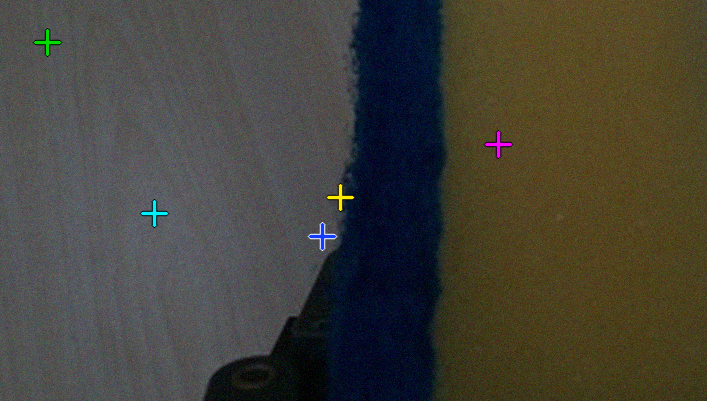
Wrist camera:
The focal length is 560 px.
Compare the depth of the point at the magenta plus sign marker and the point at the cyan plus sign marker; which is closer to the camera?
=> The point at the magenta plus sign marker.
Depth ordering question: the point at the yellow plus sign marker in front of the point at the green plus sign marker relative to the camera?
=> Yep.
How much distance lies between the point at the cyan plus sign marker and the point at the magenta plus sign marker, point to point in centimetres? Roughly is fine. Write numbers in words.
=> Fourteen centimetres.
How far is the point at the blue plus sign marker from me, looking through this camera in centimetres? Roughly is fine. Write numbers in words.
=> Seventeen centimetres.
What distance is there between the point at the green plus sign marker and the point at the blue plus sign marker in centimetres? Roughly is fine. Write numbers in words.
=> Twelve centimetres.
